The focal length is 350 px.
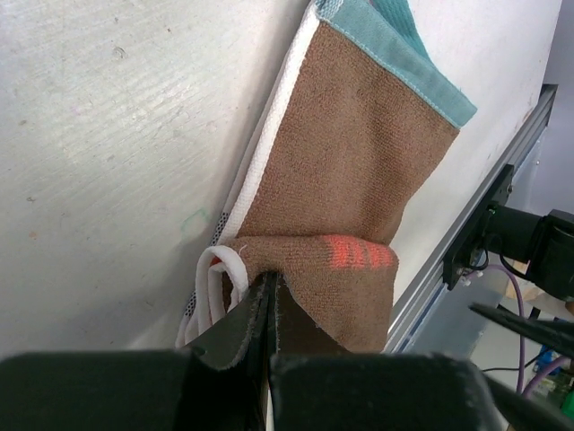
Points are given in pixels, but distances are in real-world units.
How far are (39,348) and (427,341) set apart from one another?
0.46 metres

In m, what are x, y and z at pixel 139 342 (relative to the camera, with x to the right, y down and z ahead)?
(-0.060, 0.048, 0.135)

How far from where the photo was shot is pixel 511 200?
0.59m

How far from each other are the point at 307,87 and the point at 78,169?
0.285 ft

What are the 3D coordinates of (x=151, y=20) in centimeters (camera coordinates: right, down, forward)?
(-4.2, -5.8, 10.2)

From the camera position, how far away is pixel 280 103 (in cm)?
13.6

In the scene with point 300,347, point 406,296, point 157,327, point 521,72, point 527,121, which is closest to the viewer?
point 300,347

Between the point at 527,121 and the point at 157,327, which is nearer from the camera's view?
the point at 157,327

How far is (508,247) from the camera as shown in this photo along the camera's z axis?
42.3cm

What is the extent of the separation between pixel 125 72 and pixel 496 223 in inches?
17.72

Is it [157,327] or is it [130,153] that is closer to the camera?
[130,153]

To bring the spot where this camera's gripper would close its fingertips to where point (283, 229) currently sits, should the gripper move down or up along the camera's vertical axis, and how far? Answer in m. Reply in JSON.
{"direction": "up", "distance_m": 0.020}

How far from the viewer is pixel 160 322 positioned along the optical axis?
0.14 m

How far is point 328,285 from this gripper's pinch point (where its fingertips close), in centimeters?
2.9

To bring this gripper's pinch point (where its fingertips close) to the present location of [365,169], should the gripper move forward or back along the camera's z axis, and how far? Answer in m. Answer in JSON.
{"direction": "forward", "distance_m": 0.030}

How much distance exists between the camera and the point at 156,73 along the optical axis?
0.354 ft

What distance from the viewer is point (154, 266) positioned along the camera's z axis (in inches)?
5.11

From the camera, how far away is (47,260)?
0.335 feet

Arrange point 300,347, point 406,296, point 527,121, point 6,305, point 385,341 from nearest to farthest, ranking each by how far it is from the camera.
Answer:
point 300,347 < point 6,305 < point 385,341 < point 406,296 < point 527,121

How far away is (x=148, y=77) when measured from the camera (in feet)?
0.35

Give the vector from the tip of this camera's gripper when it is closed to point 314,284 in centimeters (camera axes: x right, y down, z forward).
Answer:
(1.8, 0.5, 0.7)

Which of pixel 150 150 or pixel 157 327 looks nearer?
pixel 150 150

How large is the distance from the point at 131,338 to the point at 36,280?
4.3cm

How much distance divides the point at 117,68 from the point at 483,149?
0.40 meters

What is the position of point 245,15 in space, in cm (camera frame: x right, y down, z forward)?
(-1.7, -7.2, 12.4)

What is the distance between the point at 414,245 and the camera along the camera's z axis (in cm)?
32.8

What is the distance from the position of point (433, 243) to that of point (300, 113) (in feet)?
0.92
